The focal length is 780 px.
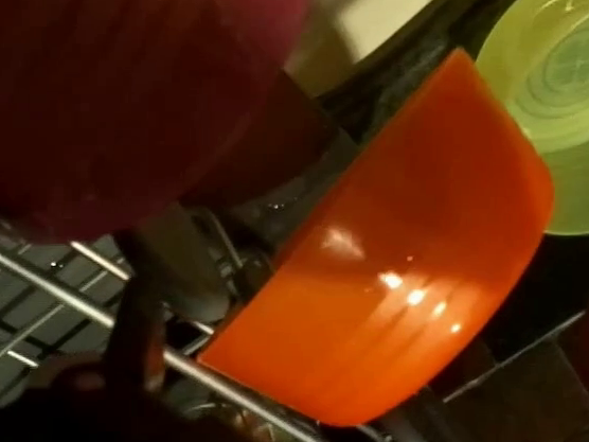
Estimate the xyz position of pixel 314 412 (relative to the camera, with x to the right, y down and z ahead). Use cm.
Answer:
(0.5, 5.2, 21.3)

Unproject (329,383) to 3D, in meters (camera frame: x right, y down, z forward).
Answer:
(0.009, 0.042, 0.204)

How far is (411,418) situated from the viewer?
255 mm

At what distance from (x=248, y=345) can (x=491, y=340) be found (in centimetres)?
23.5

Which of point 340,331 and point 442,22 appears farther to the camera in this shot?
point 442,22

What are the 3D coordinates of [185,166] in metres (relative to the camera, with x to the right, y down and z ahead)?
(-0.018, -0.009, 0.129)

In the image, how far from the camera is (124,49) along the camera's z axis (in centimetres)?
11.5

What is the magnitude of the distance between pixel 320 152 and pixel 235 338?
122 mm

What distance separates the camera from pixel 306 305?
196 mm

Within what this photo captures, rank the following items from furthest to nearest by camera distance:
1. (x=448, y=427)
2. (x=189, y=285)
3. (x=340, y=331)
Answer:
1. (x=448, y=427)
2. (x=340, y=331)
3. (x=189, y=285)

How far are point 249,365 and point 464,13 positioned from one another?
19.2cm

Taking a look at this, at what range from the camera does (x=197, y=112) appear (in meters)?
0.124

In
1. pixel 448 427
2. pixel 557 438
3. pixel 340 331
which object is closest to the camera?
pixel 340 331

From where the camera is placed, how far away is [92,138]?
12.2cm

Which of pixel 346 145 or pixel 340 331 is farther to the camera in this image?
pixel 346 145

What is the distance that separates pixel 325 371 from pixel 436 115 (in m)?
0.072

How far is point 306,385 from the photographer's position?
0.206 metres

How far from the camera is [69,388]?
111 mm

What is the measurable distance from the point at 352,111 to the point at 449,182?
141 mm

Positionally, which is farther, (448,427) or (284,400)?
(448,427)

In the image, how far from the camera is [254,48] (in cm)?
12.2

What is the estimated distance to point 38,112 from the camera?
11.7 cm

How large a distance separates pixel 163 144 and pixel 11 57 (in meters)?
0.027
